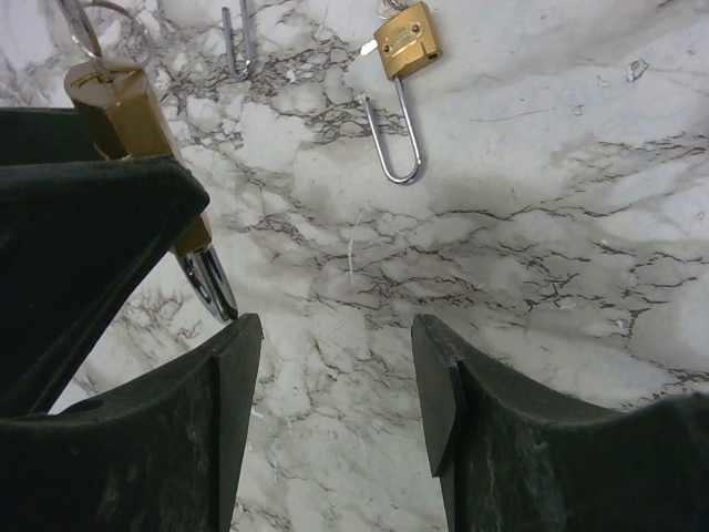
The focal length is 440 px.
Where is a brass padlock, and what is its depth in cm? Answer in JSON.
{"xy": [407, 43], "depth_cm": 21.4}
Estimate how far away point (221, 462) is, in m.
0.102
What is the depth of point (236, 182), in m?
0.298
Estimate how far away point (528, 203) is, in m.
0.200
